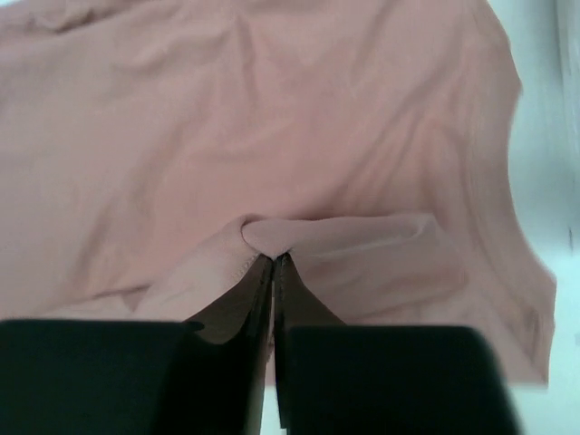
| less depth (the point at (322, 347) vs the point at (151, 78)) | point at (322, 347) |
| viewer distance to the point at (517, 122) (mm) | 223 |
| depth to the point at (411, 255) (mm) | 236 |
